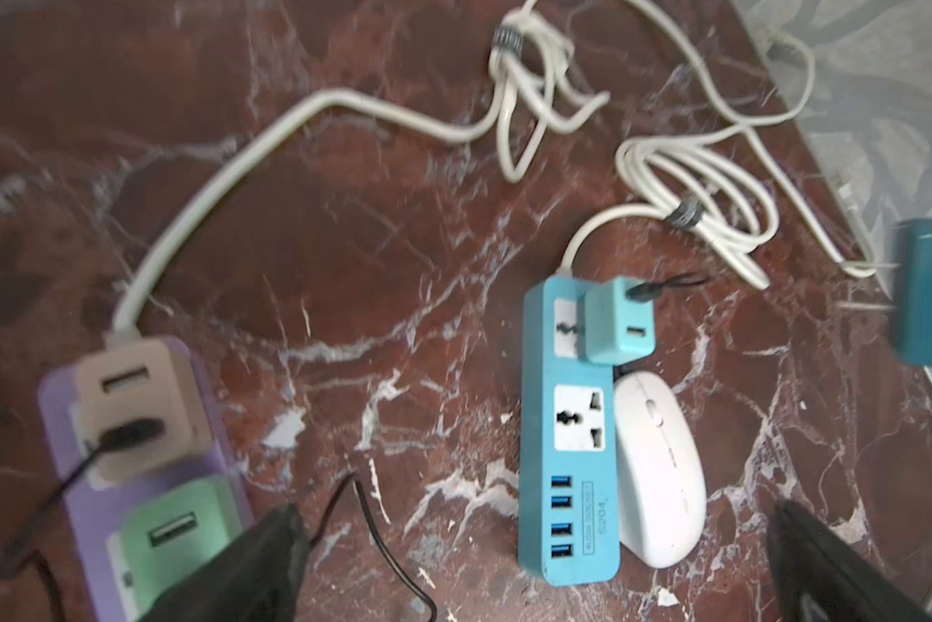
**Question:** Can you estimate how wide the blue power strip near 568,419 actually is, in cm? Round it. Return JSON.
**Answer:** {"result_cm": 6}

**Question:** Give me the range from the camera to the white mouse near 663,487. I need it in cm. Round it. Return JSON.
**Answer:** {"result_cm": 28}

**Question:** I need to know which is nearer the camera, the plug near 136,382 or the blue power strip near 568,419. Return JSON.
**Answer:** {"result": "plug"}

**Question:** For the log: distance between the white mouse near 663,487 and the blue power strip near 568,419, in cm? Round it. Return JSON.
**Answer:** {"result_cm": 7}

